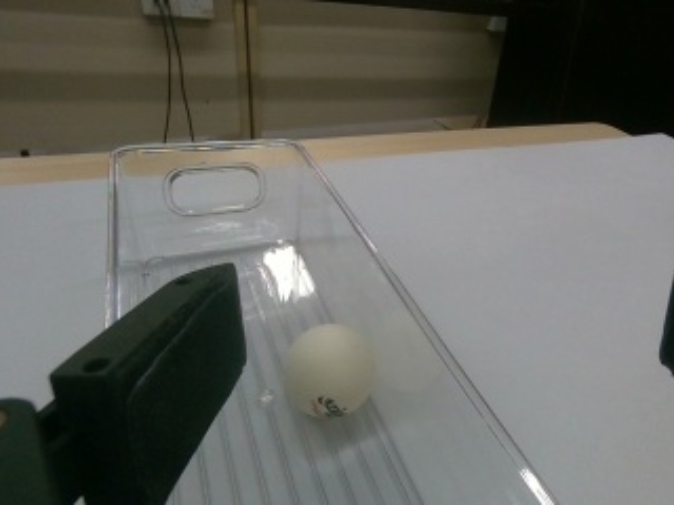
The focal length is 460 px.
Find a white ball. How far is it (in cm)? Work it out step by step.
Position in the image: (329, 362)
Endpoints: (285, 371), (373, 371)
Apparent size = 373 - 285 = 88 px
Actual size ≈ 3.7 cm
Distance = focal length × actual size / apparent size = 460 × 3.7 / 88 = 19.3 cm
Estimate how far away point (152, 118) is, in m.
1.320
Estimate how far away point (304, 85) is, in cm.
149.4
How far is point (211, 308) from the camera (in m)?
0.078
